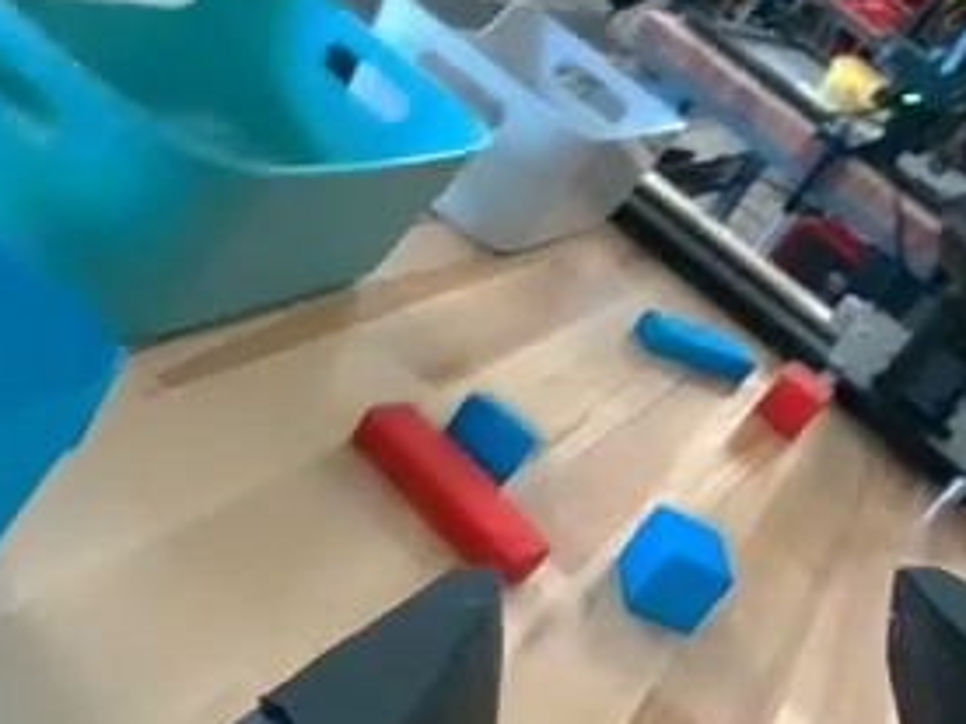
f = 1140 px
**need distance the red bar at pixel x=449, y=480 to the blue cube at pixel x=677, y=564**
approx. 8.6 cm

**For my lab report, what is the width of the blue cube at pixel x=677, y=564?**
approx. 4.3 cm

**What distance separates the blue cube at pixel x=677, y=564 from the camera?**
approx. 40.1 cm

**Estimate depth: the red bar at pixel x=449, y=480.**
approx. 37.8 cm

